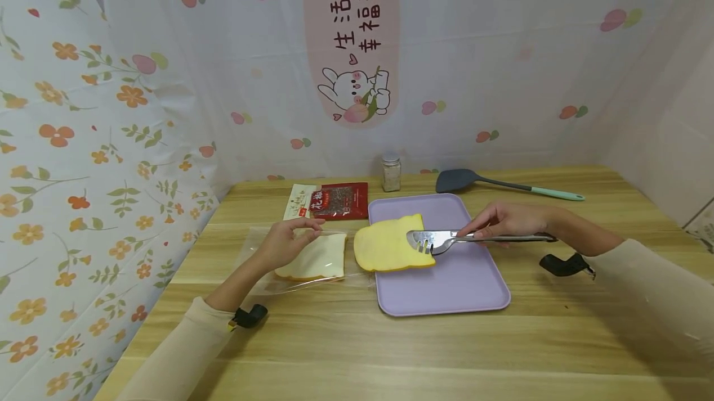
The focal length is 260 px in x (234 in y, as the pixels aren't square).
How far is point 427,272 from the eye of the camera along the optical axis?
0.481 meters

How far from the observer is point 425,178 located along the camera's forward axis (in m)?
0.707

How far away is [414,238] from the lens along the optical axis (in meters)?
0.484

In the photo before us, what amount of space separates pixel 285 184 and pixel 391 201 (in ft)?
1.020

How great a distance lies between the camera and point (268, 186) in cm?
74.2

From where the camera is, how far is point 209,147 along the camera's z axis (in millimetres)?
597

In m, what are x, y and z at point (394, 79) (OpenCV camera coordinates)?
(0.073, -0.265, 0.524)

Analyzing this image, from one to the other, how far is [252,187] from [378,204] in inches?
14.58

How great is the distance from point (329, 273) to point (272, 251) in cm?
12.2

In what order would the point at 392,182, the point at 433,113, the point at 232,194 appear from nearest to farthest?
the point at 433,113 < the point at 392,182 < the point at 232,194

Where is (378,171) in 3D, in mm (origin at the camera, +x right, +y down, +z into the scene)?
(58, -86, 718)

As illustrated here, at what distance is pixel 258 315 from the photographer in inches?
16.82

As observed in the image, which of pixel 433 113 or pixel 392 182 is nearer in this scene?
pixel 433 113

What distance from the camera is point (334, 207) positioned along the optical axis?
0.639m

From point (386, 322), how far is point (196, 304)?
0.939 ft

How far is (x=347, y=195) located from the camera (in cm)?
66.3

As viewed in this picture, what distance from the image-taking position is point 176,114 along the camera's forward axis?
0.509 m

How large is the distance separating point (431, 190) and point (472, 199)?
3.96 inches

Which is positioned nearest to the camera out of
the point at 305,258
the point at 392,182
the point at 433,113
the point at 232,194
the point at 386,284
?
the point at 386,284

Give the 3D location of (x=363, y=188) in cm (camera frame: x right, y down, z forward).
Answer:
(1.8, -3.5, 68.8)

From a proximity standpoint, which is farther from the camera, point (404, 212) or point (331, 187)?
point (331, 187)

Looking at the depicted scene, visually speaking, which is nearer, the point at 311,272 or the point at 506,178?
the point at 311,272

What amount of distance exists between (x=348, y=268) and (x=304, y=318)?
121 millimetres
